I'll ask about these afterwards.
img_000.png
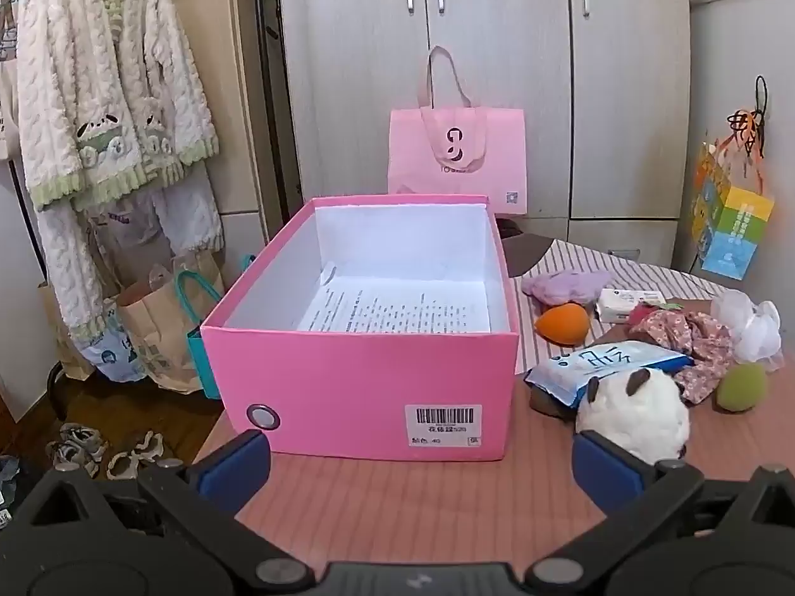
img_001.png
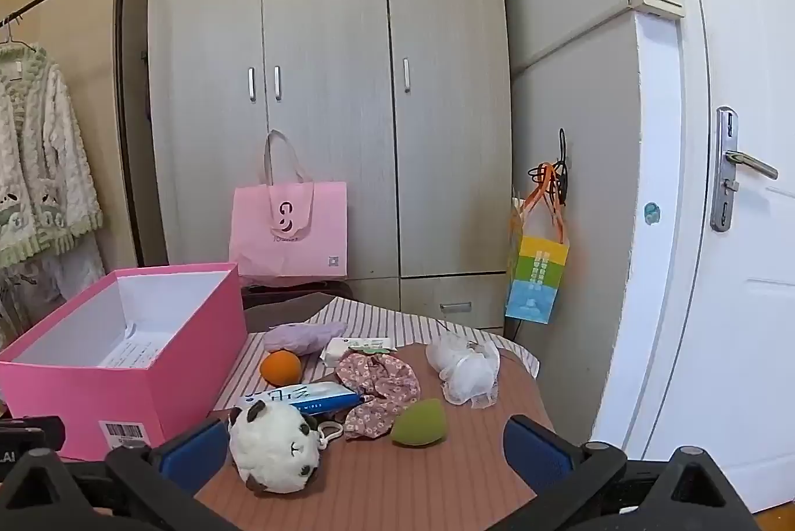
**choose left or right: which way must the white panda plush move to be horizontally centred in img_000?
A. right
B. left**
B

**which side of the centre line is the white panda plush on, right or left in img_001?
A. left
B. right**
A

